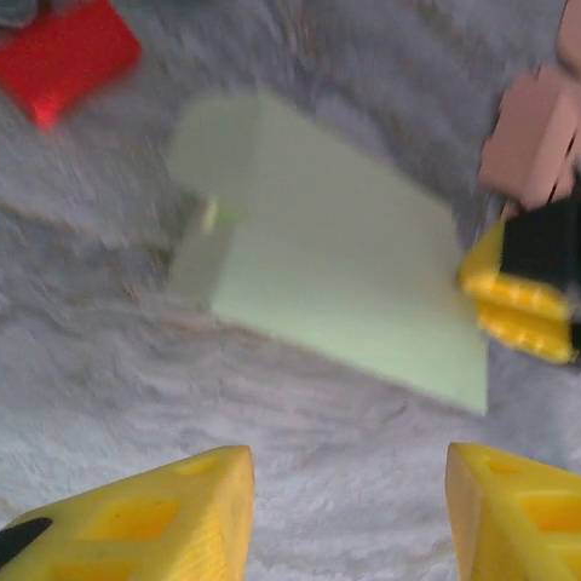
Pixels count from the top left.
Operator: From the wrist camera, does the red block @ (x=78, y=49) show up left or right of the gripper? Reply in plain English.
Robot: The red block @ (x=78, y=49)? left.
Operator: Along the gripper frame's vertical axis, how far is the red block @ (x=78, y=49) from where the gripper points? Reply in plain English.
Robot: Move 7.9 cm up.
Operator: Measured only along the gripper's pointing direction, how far away from the fingertips is the red block @ (x=78, y=49)? Reply in plain English.
Robot: Still 17.1 cm.
